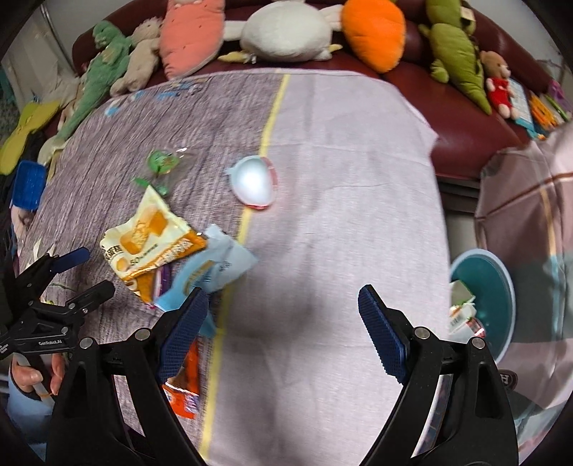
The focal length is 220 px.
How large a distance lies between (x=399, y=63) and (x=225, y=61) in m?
0.630

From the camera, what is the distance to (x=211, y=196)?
0.888ft

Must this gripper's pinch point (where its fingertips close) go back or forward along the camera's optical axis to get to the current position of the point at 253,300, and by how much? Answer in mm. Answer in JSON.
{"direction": "forward", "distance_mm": 86}

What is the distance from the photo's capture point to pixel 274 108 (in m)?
0.333

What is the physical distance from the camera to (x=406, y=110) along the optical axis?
0.327 m

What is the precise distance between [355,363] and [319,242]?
13.5 cm

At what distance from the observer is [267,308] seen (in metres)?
0.211

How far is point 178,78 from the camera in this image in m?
0.552

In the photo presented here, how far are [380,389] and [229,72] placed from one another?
621 mm

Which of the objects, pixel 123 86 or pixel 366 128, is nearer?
pixel 366 128

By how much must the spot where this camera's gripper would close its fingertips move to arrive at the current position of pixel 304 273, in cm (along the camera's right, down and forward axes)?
(2.0, 0.8, 9.4)

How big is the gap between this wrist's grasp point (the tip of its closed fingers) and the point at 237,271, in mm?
109

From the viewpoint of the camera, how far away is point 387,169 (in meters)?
0.270

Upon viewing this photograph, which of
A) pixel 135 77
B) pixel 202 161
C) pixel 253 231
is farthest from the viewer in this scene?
pixel 135 77

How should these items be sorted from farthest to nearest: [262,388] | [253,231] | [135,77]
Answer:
[135,77]
[253,231]
[262,388]

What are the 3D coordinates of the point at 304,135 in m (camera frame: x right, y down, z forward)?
(0.032, -0.139, 0.300)

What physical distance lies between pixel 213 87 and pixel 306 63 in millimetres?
288

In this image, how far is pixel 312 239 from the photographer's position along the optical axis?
238 millimetres

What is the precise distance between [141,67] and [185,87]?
1.394ft

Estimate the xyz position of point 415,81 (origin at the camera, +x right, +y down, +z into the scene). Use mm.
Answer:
(440, -498, 508)

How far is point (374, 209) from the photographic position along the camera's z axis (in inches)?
9.78

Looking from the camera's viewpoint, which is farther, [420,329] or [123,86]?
[123,86]

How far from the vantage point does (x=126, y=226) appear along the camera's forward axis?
8.64 inches

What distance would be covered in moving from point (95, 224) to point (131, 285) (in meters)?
0.189

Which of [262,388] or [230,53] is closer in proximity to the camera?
[262,388]

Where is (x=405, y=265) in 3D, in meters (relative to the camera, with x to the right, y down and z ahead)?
(0.139, 0.039, 0.220)

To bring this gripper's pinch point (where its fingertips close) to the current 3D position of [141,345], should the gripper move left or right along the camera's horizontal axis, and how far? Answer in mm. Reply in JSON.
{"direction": "left", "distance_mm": 53}
